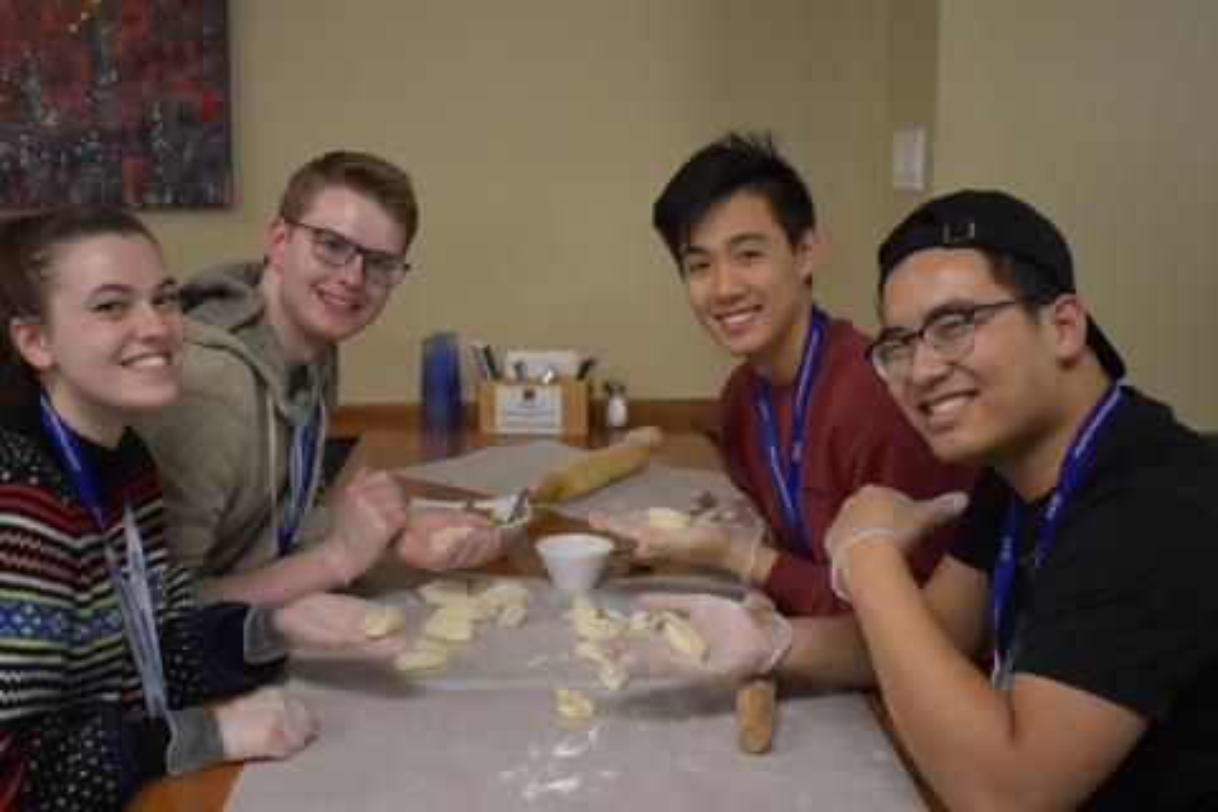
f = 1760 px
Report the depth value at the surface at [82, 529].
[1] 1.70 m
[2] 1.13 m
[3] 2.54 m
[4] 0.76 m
1
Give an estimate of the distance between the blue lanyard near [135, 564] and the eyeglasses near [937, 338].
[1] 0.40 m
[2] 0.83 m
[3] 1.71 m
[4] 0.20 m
2
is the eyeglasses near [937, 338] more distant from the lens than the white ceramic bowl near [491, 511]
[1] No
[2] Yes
1
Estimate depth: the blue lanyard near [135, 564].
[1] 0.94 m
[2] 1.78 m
2
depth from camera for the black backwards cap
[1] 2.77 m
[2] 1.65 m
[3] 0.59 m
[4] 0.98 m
2
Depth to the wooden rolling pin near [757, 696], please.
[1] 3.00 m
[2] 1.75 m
2
